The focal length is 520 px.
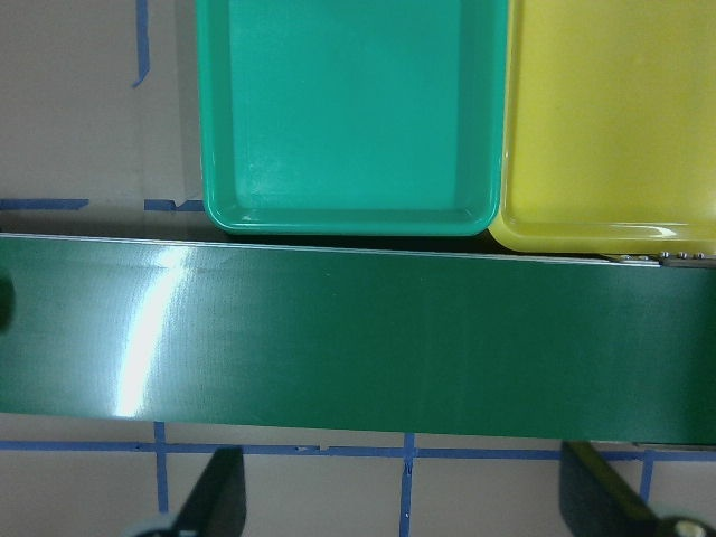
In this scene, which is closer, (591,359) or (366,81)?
(591,359)

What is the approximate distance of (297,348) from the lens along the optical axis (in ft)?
1.381

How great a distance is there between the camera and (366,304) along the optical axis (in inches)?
16.31

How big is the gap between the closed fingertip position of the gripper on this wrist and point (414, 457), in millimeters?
377

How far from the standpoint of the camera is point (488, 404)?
0.426 m

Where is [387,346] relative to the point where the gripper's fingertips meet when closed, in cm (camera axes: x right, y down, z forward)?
(1.0, 0.5, 25.9)

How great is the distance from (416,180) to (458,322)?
133mm

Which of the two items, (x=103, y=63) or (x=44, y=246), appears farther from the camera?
(x=103, y=63)

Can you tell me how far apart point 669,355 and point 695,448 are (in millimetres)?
87

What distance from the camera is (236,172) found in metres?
0.463

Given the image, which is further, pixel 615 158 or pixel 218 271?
pixel 615 158

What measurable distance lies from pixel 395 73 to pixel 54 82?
0.298m

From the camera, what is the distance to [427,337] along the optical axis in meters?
0.418

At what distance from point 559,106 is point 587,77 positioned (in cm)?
3.3

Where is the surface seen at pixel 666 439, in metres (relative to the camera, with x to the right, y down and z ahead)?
(0.252, 0.140, 0.427)

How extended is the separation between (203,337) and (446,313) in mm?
197

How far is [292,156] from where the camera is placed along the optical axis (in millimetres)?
461

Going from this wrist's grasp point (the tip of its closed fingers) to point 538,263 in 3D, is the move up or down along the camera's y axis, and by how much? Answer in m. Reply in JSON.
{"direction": "up", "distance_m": 0.062}

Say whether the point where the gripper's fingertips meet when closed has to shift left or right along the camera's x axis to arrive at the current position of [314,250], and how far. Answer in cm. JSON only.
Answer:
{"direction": "left", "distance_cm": 4.7}

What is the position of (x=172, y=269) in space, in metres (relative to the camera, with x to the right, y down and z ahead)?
(-0.148, 0.000, 0.410)

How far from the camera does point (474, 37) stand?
17.20 inches

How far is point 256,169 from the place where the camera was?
18.24 inches

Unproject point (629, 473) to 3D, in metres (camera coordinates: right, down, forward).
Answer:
(0.267, 0.204, 0.514)

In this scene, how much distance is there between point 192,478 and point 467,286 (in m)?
0.335

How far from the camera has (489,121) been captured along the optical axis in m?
0.432
